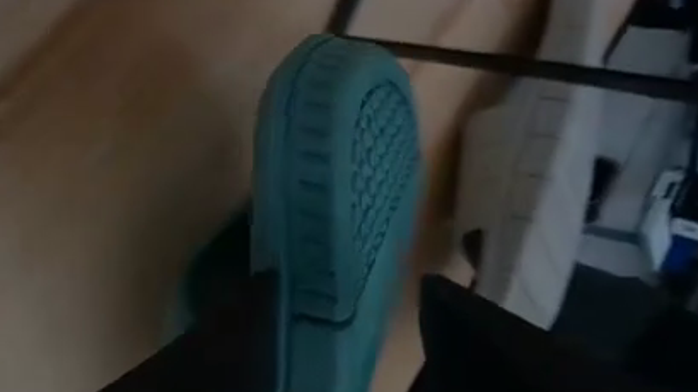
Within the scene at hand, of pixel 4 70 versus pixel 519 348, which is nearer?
pixel 519 348

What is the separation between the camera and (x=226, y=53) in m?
0.202

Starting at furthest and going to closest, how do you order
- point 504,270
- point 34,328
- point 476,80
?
1. point 476,80
2. point 504,270
3. point 34,328

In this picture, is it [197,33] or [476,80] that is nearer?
[197,33]

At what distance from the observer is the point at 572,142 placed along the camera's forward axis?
0.317 m

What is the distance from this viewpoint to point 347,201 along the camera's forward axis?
10.6 cm

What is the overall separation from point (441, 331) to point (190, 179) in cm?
13.9

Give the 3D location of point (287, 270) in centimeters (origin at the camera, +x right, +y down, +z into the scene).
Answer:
(-1.2, 1.4, 10.5)

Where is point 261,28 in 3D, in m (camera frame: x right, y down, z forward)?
(-0.034, -0.065, 0.213)

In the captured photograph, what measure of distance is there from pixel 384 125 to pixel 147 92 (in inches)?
3.78

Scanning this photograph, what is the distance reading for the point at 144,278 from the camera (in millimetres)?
201

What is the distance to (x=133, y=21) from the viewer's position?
170 millimetres

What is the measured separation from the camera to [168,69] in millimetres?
184

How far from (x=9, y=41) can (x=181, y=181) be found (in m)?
0.076

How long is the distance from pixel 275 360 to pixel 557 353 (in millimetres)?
47

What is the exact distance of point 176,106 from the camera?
0.629ft

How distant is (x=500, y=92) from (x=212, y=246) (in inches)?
9.25

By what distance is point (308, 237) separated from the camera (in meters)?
0.105

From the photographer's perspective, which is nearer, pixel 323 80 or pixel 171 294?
pixel 323 80

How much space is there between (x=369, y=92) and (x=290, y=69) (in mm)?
17

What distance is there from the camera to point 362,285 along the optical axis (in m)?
0.115

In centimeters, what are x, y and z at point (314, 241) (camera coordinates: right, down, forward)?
(-0.7, 0.9, 10.5)

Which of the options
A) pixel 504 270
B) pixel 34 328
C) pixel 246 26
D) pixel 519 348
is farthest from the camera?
pixel 504 270
